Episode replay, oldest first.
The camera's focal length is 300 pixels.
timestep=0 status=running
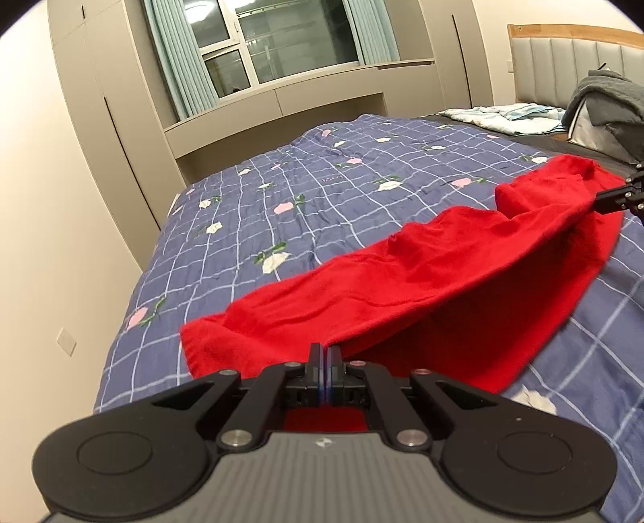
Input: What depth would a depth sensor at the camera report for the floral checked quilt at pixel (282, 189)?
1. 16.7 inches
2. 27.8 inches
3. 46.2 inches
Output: 2. 27.8 inches
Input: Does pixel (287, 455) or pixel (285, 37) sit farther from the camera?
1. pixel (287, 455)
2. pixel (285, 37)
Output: 2. pixel (285, 37)
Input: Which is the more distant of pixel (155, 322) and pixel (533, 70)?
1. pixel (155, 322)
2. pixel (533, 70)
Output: 2. pixel (533, 70)
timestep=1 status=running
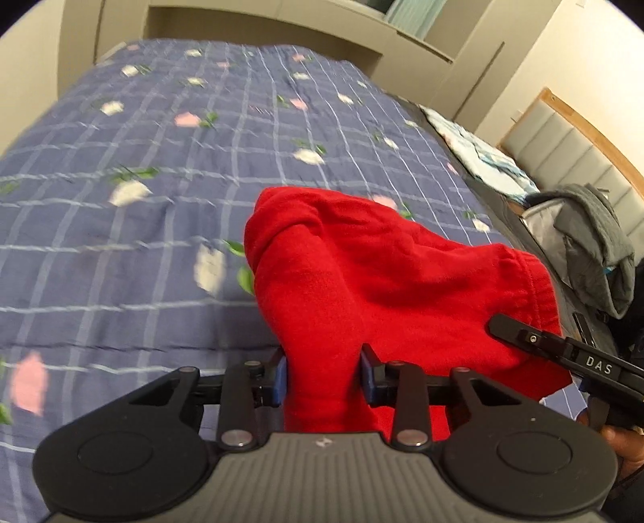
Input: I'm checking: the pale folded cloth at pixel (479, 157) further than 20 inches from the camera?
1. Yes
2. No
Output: 1. Yes
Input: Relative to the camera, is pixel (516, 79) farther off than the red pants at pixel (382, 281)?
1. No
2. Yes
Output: 2. Yes
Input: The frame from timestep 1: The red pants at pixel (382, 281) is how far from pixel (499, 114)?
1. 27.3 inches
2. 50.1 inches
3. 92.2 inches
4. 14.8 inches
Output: 3. 92.2 inches
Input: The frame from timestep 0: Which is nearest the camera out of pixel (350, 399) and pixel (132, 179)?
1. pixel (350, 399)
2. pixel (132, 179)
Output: 1. pixel (350, 399)
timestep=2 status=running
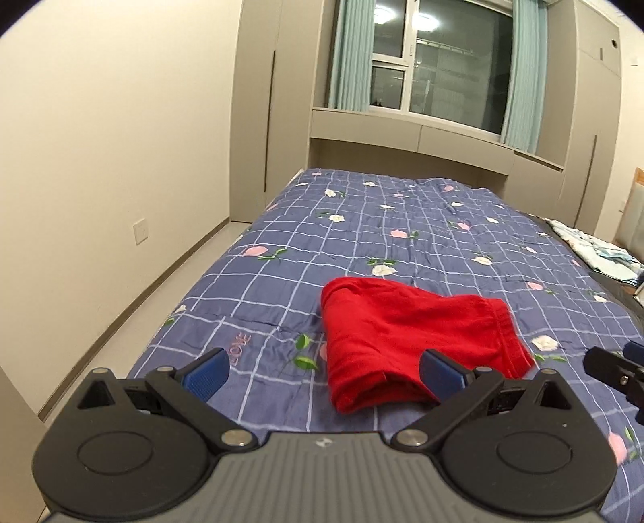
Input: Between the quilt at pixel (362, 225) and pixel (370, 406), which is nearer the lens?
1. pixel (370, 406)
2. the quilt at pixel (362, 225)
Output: 1. pixel (370, 406)
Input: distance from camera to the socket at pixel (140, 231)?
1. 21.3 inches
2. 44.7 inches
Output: 2. 44.7 inches
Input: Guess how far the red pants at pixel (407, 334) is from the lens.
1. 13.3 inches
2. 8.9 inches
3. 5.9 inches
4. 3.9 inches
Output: 1. 13.3 inches
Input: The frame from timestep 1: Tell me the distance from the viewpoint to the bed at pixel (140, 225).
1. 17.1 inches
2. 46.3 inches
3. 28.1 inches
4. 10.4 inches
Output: 4. 10.4 inches
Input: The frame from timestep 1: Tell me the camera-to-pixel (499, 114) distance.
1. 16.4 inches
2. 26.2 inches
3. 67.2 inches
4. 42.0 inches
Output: 3. 67.2 inches
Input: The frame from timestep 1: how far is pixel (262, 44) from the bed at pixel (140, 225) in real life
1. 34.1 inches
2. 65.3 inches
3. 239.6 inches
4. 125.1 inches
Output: 2. 65.3 inches
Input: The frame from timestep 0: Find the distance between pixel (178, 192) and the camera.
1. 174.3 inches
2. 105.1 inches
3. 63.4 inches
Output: 3. 63.4 inches
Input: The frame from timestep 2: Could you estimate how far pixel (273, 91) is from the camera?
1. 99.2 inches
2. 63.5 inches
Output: 2. 63.5 inches
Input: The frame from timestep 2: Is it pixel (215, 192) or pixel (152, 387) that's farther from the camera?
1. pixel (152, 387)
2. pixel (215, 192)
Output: 2. pixel (215, 192)
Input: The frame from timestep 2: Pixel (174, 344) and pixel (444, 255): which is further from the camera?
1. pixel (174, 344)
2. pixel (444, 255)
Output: 2. pixel (444, 255)
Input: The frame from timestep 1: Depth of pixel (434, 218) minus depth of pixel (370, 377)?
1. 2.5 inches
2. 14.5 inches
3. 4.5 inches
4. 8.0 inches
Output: 2. 14.5 inches
